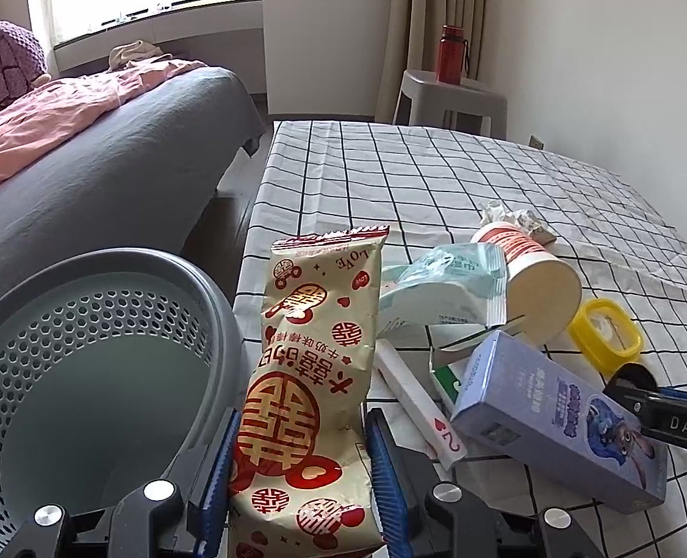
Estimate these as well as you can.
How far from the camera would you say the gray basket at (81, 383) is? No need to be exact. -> Approx. 30 cm
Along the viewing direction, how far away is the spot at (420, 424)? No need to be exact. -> Approx. 19 cm
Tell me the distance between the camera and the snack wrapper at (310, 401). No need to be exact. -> Approx. 10 cm
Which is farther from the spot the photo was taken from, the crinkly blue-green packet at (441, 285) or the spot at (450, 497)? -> The crinkly blue-green packet at (441, 285)
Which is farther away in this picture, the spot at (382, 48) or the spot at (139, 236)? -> The spot at (382, 48)
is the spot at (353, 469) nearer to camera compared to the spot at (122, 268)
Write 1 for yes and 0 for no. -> 1
